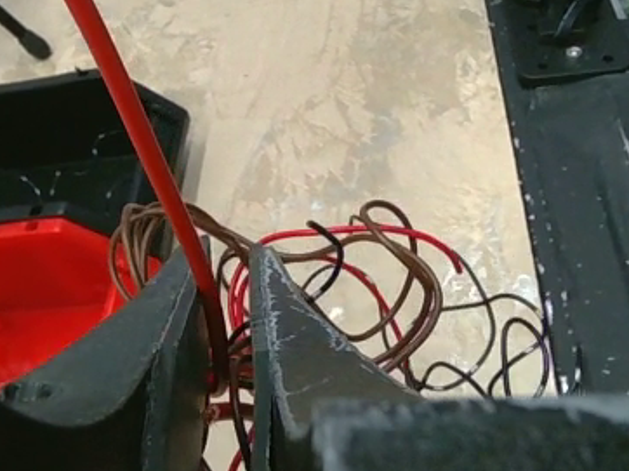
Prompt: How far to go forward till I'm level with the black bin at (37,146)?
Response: 24.7 centimeters

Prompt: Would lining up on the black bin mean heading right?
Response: no

